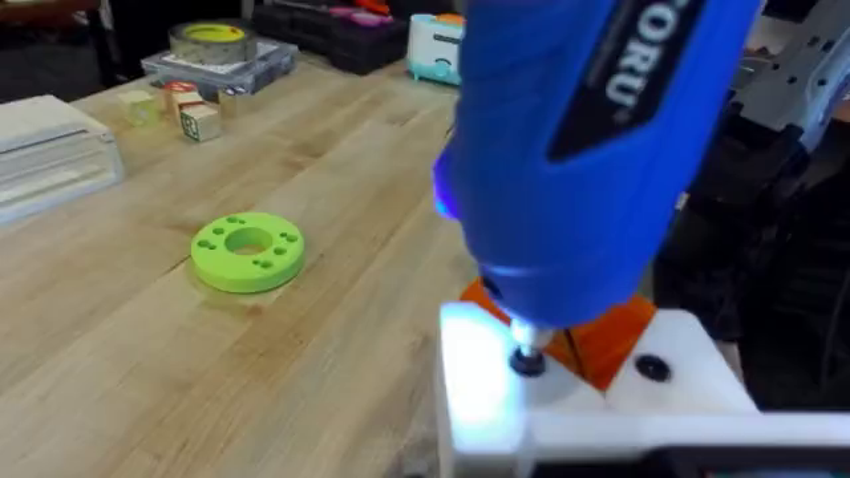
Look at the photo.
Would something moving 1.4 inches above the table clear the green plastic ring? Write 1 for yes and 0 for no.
1
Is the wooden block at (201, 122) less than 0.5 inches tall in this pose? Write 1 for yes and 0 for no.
0
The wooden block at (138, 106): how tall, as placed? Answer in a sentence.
It stands 1.2 inches high.
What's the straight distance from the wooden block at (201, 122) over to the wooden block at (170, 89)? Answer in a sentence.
They're about 3.4 inches apart.
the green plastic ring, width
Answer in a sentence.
I'd put it at 3.4 inches.
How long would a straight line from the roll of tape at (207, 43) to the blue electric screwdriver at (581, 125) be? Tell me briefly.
Straight line: 26.9 inches.
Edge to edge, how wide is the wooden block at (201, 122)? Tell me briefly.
1.7 inches
